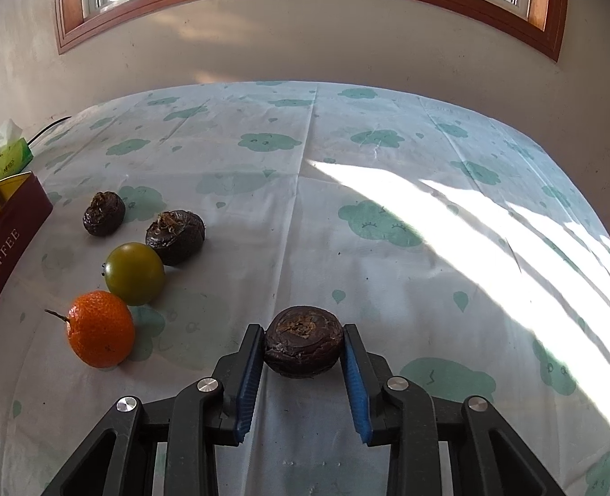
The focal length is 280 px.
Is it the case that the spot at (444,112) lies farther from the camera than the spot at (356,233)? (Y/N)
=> Y
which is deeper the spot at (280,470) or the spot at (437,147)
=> The spot at (437,147)
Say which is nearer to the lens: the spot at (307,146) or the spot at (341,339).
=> The spot at (341,339)
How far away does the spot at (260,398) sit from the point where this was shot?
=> 0.112 m
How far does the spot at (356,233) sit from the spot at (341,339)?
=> 0.091 m
